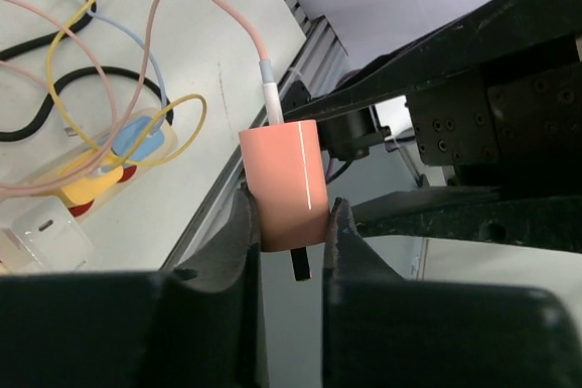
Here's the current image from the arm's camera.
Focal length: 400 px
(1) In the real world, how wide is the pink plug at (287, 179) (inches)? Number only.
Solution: 1.0
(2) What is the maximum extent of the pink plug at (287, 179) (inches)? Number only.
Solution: 1.6
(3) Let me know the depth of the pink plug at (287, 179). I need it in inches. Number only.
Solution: 5.1
